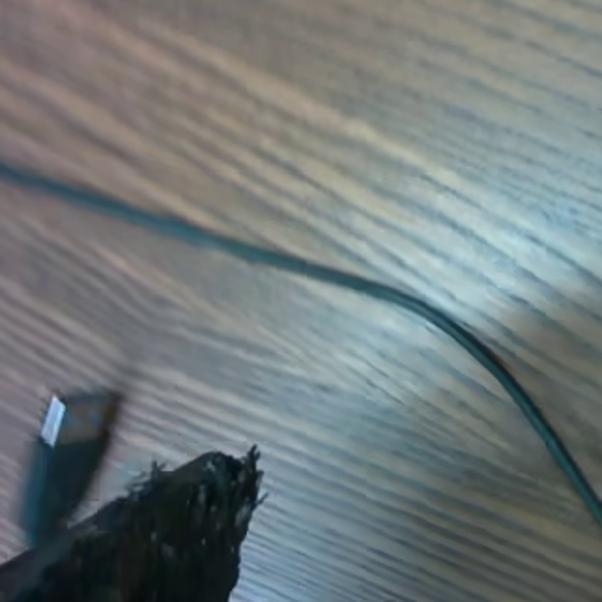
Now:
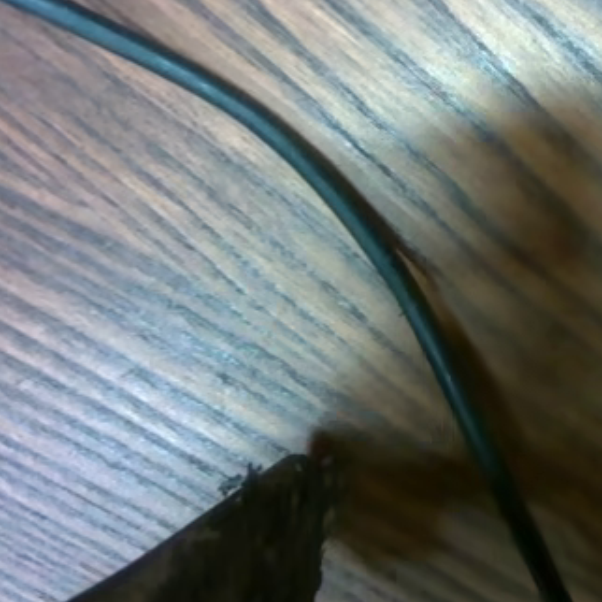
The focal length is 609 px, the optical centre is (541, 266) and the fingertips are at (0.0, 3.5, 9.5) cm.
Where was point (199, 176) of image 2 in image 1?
[374, 346]
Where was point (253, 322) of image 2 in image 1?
[409, 419]
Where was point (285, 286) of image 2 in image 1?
[424, 396]
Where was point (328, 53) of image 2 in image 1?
[432, 275]
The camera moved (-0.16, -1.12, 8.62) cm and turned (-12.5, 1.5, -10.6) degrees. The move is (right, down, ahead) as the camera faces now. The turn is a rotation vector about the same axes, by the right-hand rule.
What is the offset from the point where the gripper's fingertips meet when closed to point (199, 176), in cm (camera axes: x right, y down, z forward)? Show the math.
In image 1: (374, 346)
Lens distortion: small
Without the rotation = (374, 346) rotated by (12.5, -1.5, 10.6) degrees = (357, 179)
Parallax in x = 357 − 199 = 158 px
Pixels from centre = 357 − 541 = -184 px
Depth = (focal length × move right − pixels from centre × move ahead) ÷ parallax = (609 × (-0.16) − (-184) × 8.62) ÷ 158 = (-97.44 − (-1586.08)) ÷ 158 = 1488.64 ÷ 158 = 9.4 cm
Right of the camera = (x − centre x) × depth ÷ focal length = (199 − 541) × 9.4 ÷ 609 = -5.3 cm
Down from the camera = (y − centre y) × depth ÷ focal length = (176 − 266) × 9.4 ÷ 609 = -1.4 cm
From the fingertips = (right, down, depth) − fingertips = (-5.3, -1.4, 9.4) − (0.0, 3.5, 9.5) = (-5.3, -4.9, -0.1) cm
Between the fingers? no
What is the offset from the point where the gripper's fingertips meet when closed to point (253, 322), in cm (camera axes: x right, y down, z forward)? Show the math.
In image 1: (409, 419)
Lens distortion: small
Without the rotation = (409, 419) rotated by (12.5, -1.5, 10.6) degrees = (383, 257)
Parallax in x = 383 − 253 = 130 px
Pixels from centre = 383 − 541 = -158 px
Depth = (focal length × move right − pixels from centre × move ahead) ÷ parallax = (609 × (-0.16) − (-158) × 8.62) ÷ 130 = (-97.44 − (-1361.96)) ÷ 130 = 1264.52 ÷ 130 = 9.7 cm
Right of the camera = (x − centre x) × depth ÷ focal length = (253 − 541) × 9.7 ÷ 609 = -4.6 cm
Down from the camera = (y − centre y) × depth ÷ focal length = (322 − 266) × 9.7 ÷ 609 = 0.9 cm
From the fingertips = (right, down, depth) − fingertips = (-4.6, 0.9, 9.7) − (0.0, 3.5, 9.5) = (-4.6, -2.6, 0.2) cm
Between the fingers? no
